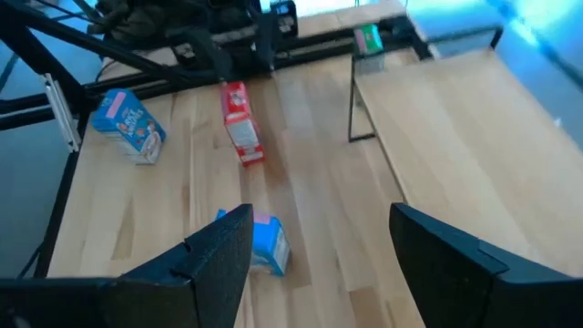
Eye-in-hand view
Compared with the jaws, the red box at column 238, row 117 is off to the left.
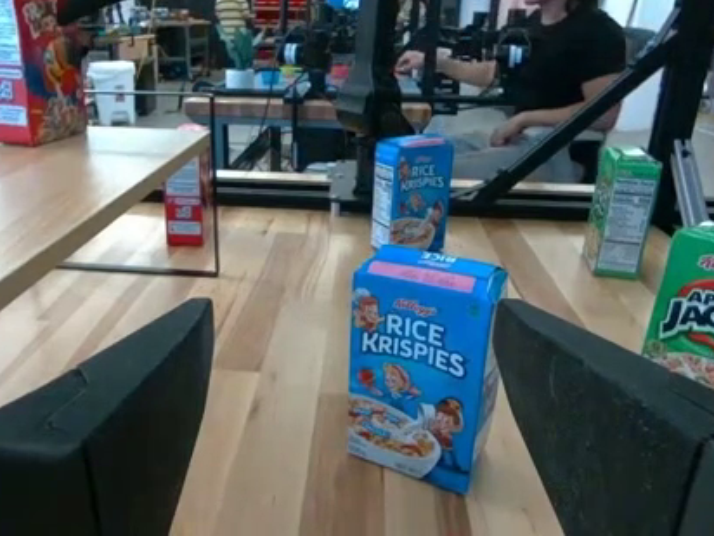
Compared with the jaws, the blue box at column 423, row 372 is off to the right.
